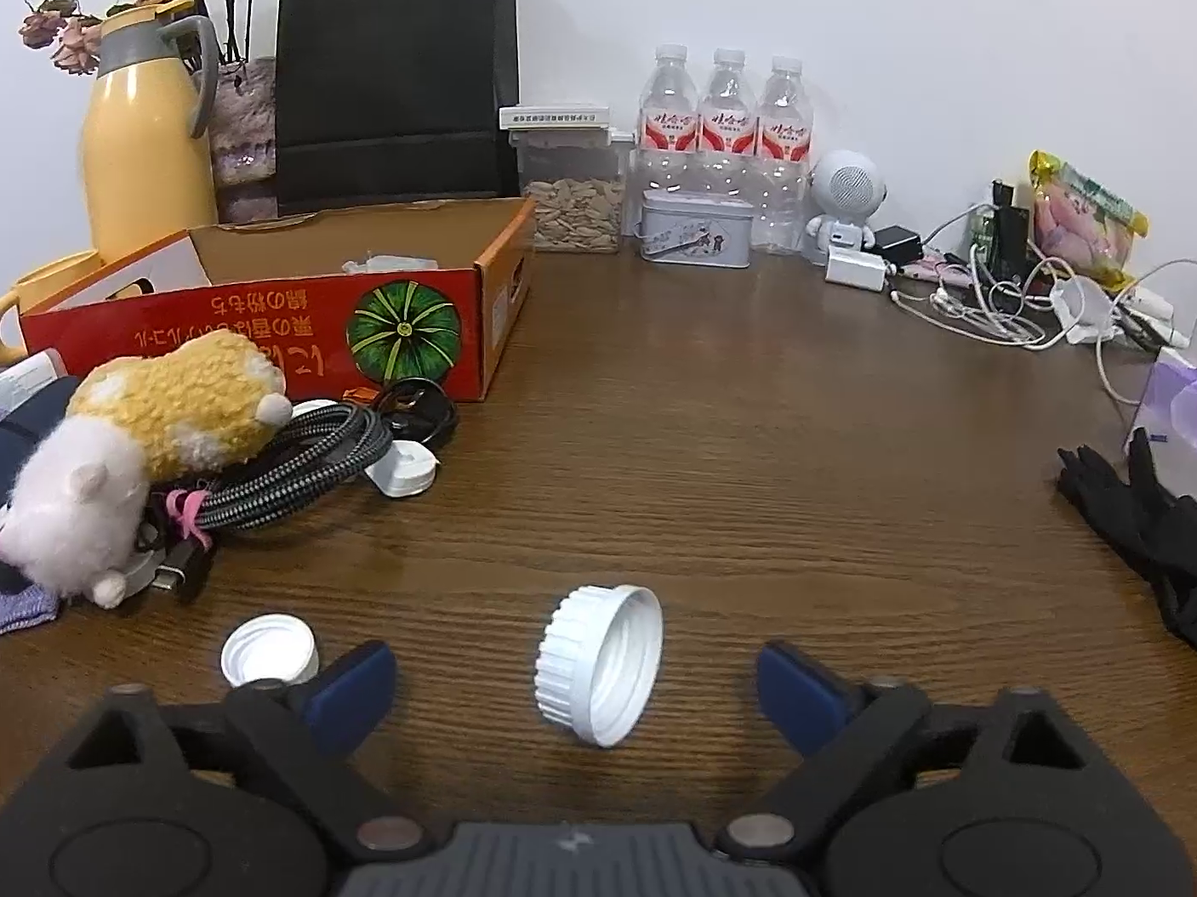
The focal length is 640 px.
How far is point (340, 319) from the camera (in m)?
0.288
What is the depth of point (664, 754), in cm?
15.5
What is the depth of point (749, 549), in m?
0.225
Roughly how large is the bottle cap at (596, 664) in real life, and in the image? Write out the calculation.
Physical size ~ 3.8 cm
Endpoints: (583, 740), (611, 587)
Size in the image = sqrt((611 - 583)**2 + (740 - 587)**2) = 156 px
